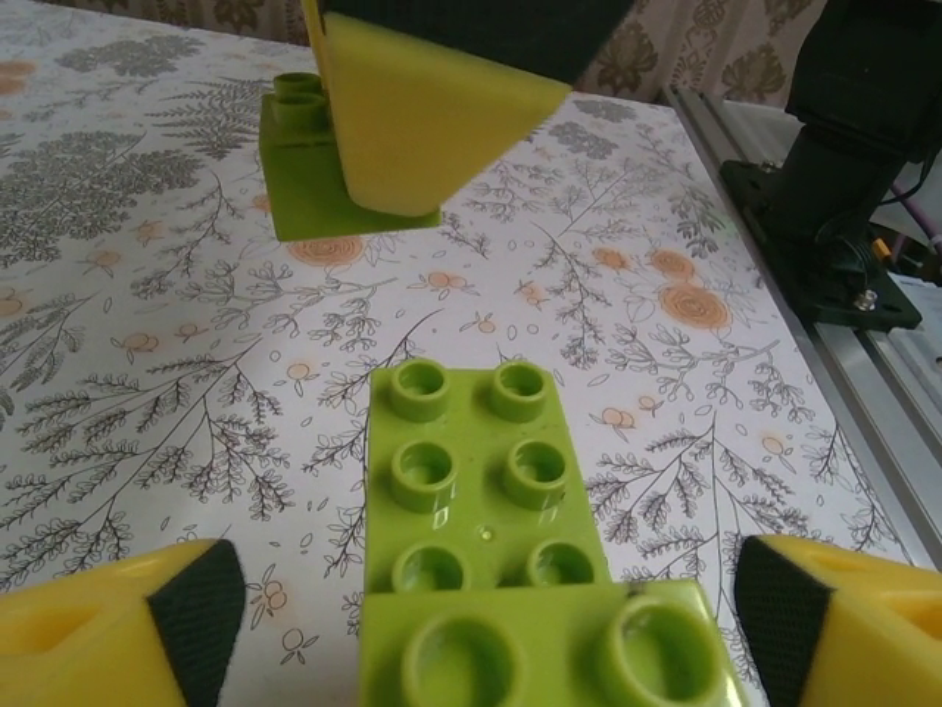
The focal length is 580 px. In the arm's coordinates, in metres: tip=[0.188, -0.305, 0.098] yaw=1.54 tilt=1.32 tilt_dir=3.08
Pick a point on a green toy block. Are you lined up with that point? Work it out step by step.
Green toy block: pixel (607, 644)
Spot straight below the gripper: (487, 564)
Error right in the picture ~ 0.009 m
Error up in the picture ~ -0.026 m
Picture right, in the arm's axes = (cos(yaw), sin(yaw)) = (cos(1.54), sin(1.54)) = (0.031, 1.000)
Picture up, in the arm's axes = (-sin(yaw), cos(yaw)) = (-1.000, 0.031)
Move = error right * picture right + error up * picture up = 0.009 * (0.031, 1.000) + (-0.026) * (-1.000, 0.031) = (0.026, 0.008) m
New position = tip + move = (0.188, -0.305) + (0.026, 0.008) = (0.214, -0.297) m
Length of the move = sqrt(0.026**2 + 0.008**2) = 0.027 m
Lined up (within 0.02 m)? 0.027 >= 0.02, so no
